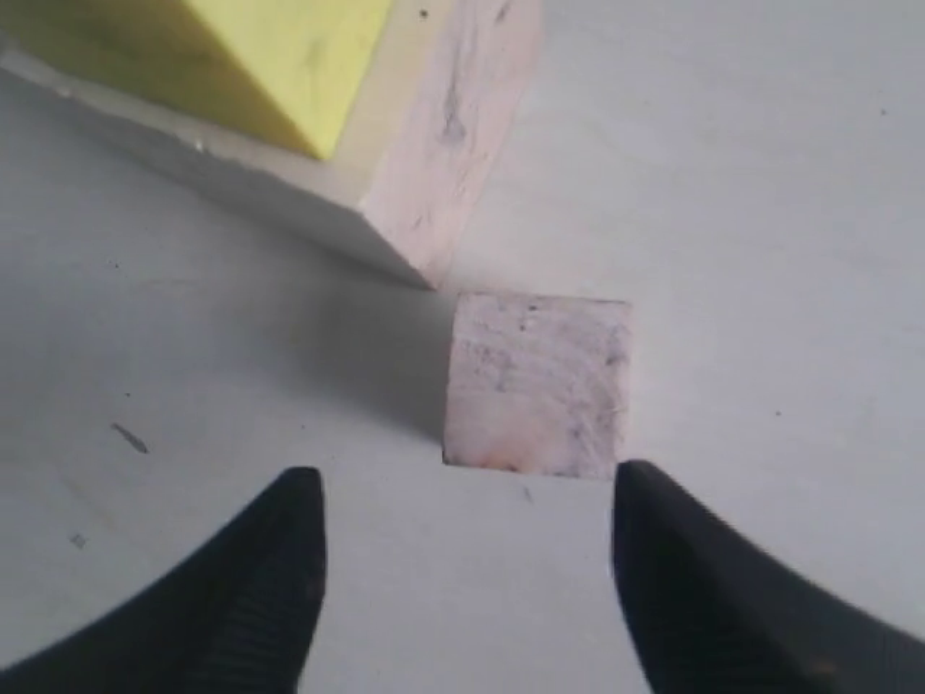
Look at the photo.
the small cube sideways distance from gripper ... right by 0.016 m
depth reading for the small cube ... 0.155 m
